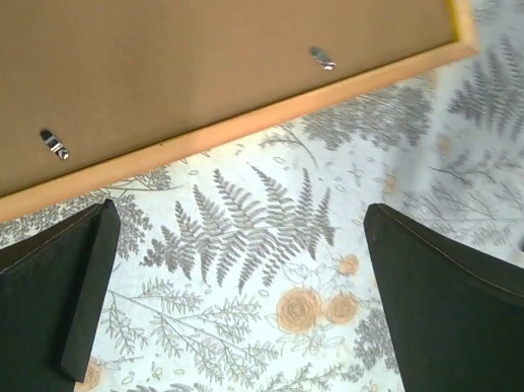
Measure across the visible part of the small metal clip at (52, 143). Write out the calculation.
Actual span ≈ 2.5 cm
Opposite edges: (40, 131), (67, 157)
Span in the image = sqrt((67 - 40)^2 + (157 - 131)^2) = 37 px
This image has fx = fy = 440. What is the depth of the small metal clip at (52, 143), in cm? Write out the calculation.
Distance from the camera = focal length * actual span / span in the image = 440 * 2.5 / 37 = 29.7 cm
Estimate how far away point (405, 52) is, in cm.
36.1
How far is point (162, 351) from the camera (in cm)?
33.4
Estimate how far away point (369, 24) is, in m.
0.348
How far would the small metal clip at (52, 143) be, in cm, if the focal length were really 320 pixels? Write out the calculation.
Distance from the camera = focal length * actual span / span in the image = 320 * 2.5 / 37 = 21.6 cm
